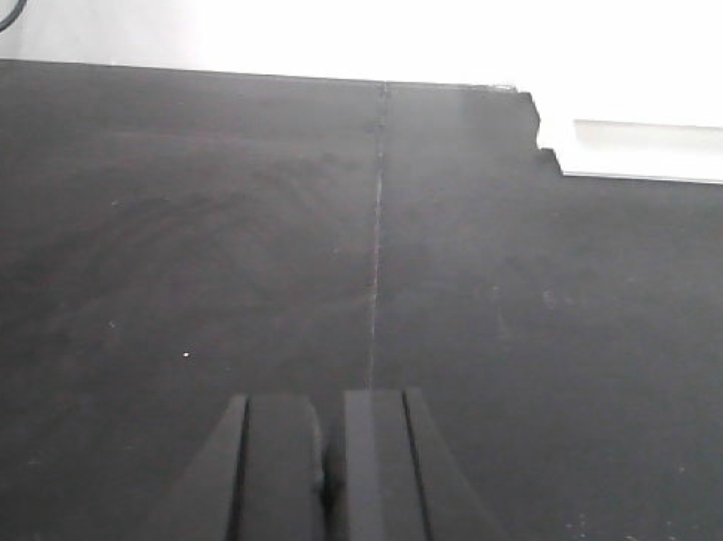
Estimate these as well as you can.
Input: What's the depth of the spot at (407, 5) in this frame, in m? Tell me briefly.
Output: The camera is separated from the spot at (407, 5) by 0.708 metres.
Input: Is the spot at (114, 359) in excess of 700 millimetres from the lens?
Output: no
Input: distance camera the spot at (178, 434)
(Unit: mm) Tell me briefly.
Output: The spot at (178, 434) lies at roughly 319 millimetres from the camera.
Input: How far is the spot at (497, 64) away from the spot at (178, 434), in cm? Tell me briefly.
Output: Measured in 3D, the distance from the spot at (497, 64) to the spot at (178, 434) is 53.8 centimetres.
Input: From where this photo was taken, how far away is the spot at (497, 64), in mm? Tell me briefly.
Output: The z-distance from the camera to the spot at (497, 64) is 730 millimetres.
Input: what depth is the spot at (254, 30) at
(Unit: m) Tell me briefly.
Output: The range from the camera to the spot at (254, 30) is 0.727 metres.
